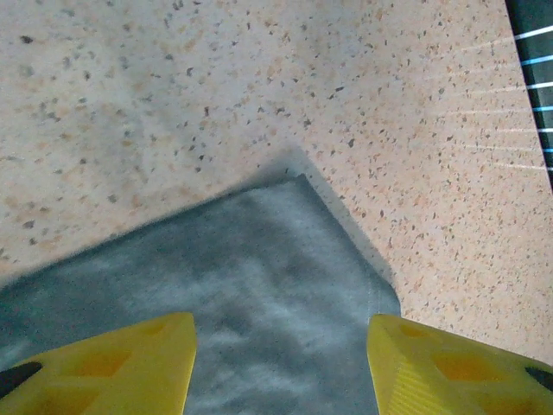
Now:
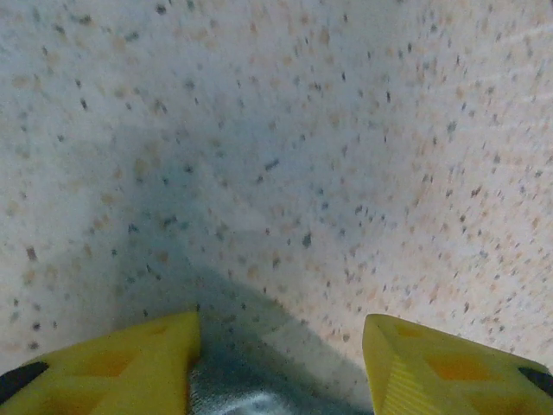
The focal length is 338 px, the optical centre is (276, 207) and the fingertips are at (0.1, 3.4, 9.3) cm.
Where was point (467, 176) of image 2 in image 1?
[446, 126]
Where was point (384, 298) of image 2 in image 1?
[388, 195]
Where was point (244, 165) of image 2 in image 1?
[324, 85]
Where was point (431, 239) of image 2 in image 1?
[420, 162]
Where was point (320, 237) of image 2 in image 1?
[358, 142]
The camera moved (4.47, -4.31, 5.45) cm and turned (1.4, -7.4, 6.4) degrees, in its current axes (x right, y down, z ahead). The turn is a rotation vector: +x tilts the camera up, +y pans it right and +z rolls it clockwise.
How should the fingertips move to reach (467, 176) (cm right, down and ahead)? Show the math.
In image 1: (446, 126)
Lens distortion: small
Corrected for the turn = (446, 126) rotated by (-1.4, 7.4, -6.4) degrees = (493, 107)
Parallax in y = 107 - 176 = -69 px
Pixels from centre = 107 - 207 = -100 px
Depth = (focal length * move down - pixels from centre * move ahead) / parallax = (338 * (-4.31) - (-100) * 5.45) / (-69) = (-1456.78 - (-545)) / (-69) = -911.78 / (-69) = 13.2 cm
Right of the camera = (x - centre x) * depth / focal length = (467 - 276) * 13.2 / 338 = 7.5 cm
Down from the camera = (y - centre y) * depth / focal length = (176 - 207) * 13.2 / 338 = -1.2 cm
Offset = (right, down, depth) - fingertips = (7.5, -1.2, 13.2) - (0.1, 3.4, 9.3) = (7.4, -4.6, 3.9) cm
Between the fingers? no
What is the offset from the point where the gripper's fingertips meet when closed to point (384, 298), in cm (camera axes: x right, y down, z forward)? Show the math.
In image 1: (388, 195)
Lens distortion: small
Corrected for the turn = (388, 195) rotated by (-1.4, 7.4, -6.4) degrees = (437, 187)
Parallax in y = 187 - 298 = -111 px
Pixels from centre = 187 - 207 = -20 px
Depth = (focal length * move down - pixels from centre * move ahead) / parallax = (338 * (-4.31) - (-20) * 5.45) / (-111) = (-1456.78 - (-109)) / (-111) = -1347.78 / (-111) = 12.1 cm
Right of the camera = (x - centre x) * depth / focal length = (384 - 276) * 12.1 / 338 = 3.9 cm
Down from the camera = (y - centre y) * depth / focal length = (298 - 207) * 12.1 / 338 = 3.3 cm
Offset = (right, down, depth) - fingertips = (3.9, 3.3, 12.1) - (0.1, 3.4, 9.3) = (3.8, -0.1, 2.8) cm
Between the fingers? no
